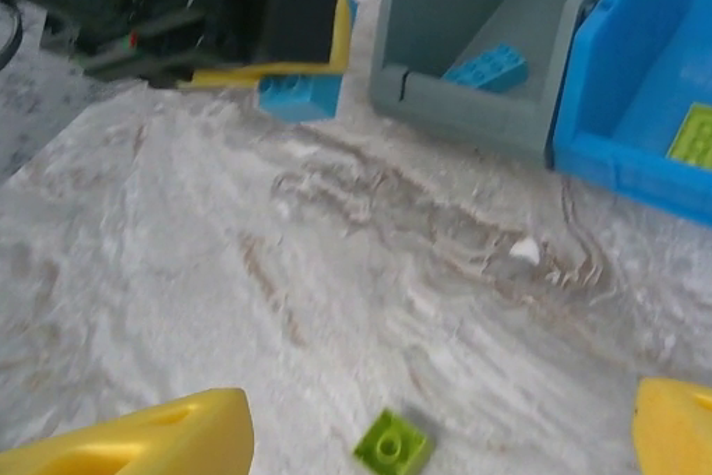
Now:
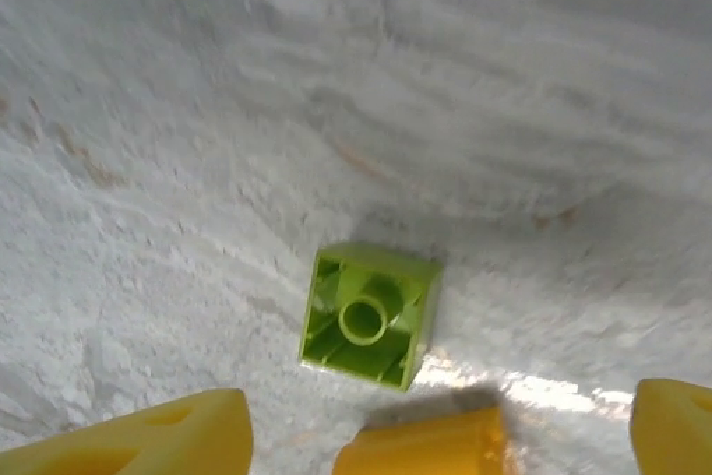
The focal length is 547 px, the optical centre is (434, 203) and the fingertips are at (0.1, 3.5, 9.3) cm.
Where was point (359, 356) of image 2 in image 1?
[377, 465]
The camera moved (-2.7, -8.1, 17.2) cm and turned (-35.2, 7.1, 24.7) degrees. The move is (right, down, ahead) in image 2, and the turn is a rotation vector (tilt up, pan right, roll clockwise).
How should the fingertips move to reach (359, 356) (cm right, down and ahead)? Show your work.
Same point in image 1: (377, 465)
Lens distortion: small
Without the rotation = (377, 465) rotated by (35.2, -7.1, -24.7) degrees = (352, 135)
Shift in y = 135 - 356 = -221 px
Pixels from centre = 135 - 203 = -68 px
Depth = (focal length · move down - pixels from centre · move ahead) / shift = (547 · (-8.1) - (-68) · 17.2) / (-221) = (-4430.7 - (-1169.6)) / (-221) = -3261.1 / (-221) = 14.8 cm
Right of the camera = (x - centre x) · depth / focal length = (359 - 434) · 14.8 / 547 = -2.0 cm
Down from the camera = (y - centre y) · depth / focal length = (356 - 203) · 14.8 / 547 = 4.1 cm
Offset = (right, down, depth) - fingertips = (-2.0, 4.1, 14.8) - (0.1, 3.5, 9.3) = (-2.1, 0.6, 5.5) cm
If I closed now, would that point be between the fingertips? no
